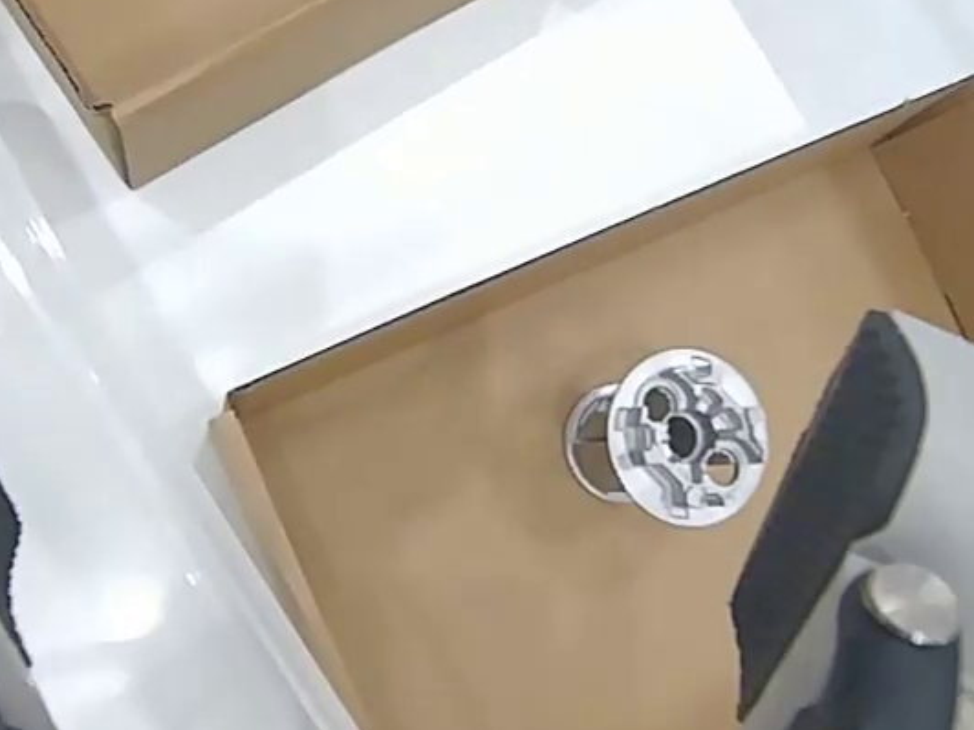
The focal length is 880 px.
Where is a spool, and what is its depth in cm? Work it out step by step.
Position in the image: (674, 463)
Edge pixels: (641, 511), (701, 350)
Apparent size = √((701 − 641)² + (511 − 350)²) = 172 px
Real size ≈ 5.6 cm
Depth = focal length × real size ÷ apparent size = 880 × 5.6 ÷ 172 = 28.7 cm
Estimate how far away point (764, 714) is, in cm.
7.9
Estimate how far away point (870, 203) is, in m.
0.385
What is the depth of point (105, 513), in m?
0.299
